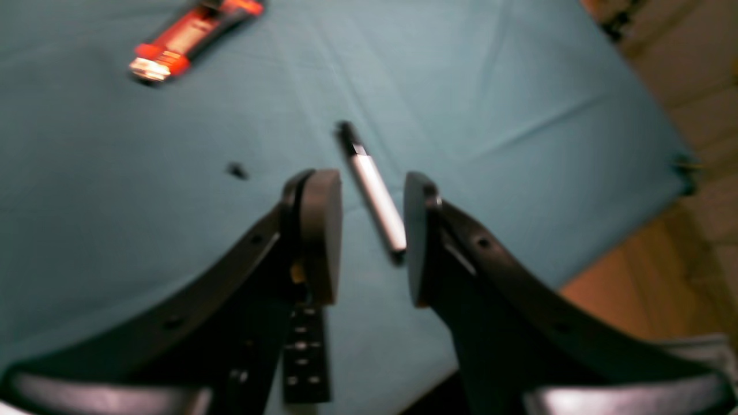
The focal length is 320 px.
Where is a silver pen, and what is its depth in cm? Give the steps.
Location: (375, 201)
Opposite edges: (342, 121), (403, 253)
Size in the image = sqrt((403 - 342)^2 + (253 - 121)^2) = 145 px
Real size: about 15.3 cm
Depth = focal length * real size / size in the image = 320 * 15.3 / 145 = 33.8 cm
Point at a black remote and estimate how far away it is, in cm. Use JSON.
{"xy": [302, 358], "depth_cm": 23.5}
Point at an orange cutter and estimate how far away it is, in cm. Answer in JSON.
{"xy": [190, 36], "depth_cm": 31.0}
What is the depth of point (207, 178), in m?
0.274
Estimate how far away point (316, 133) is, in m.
0.333
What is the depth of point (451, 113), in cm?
41.7
